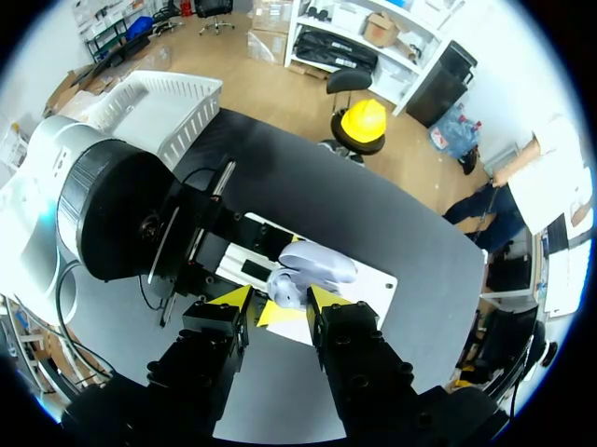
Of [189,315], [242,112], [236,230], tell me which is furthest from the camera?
[242,112]

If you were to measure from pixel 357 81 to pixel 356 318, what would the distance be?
3.599 ft

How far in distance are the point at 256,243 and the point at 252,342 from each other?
0.742ft

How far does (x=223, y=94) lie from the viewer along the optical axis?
1323 mm

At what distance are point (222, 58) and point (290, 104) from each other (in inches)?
41.60

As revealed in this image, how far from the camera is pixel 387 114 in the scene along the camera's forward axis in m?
1.473

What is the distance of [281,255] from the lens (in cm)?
10.8

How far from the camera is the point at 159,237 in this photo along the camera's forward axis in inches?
4.08

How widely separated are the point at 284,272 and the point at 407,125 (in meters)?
1.990

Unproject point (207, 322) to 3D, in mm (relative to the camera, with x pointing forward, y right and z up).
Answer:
(67, -33, -43)

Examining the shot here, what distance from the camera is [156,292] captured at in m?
0.100

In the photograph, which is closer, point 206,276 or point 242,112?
point 206,276

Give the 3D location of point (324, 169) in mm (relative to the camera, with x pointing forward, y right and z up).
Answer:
(359, 68, 88)

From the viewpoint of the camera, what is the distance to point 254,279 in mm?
285

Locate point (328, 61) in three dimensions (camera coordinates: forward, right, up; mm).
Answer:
(1327, 365, 1381)

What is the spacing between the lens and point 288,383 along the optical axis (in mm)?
246

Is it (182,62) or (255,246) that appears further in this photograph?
(182,62)

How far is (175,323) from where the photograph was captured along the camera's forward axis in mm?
252

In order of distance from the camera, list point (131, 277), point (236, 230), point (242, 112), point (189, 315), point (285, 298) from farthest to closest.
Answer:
point (242, 112) → point (131, 277) → point (236, 230) → point (285, 298) → point (189, 315)

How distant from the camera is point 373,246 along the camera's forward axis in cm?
33.0

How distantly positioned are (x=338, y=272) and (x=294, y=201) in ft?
0.775

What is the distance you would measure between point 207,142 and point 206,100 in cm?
8.7
